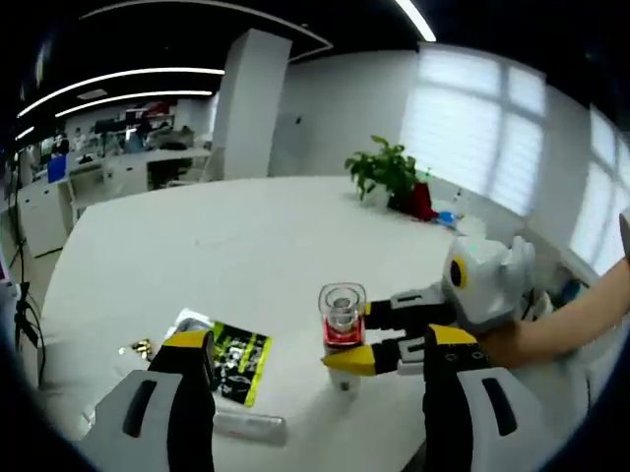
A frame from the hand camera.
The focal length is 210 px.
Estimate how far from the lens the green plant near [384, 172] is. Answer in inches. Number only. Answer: 34.5
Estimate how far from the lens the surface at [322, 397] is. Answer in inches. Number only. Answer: 8.3
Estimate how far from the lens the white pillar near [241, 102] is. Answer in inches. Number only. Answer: 87.7
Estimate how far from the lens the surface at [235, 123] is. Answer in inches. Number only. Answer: 91.9
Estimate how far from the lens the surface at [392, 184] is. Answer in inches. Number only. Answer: 35.5
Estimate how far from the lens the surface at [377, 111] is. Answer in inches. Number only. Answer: 90.9
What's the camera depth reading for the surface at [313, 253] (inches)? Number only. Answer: 21.1
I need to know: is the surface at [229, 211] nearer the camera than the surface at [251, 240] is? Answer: no
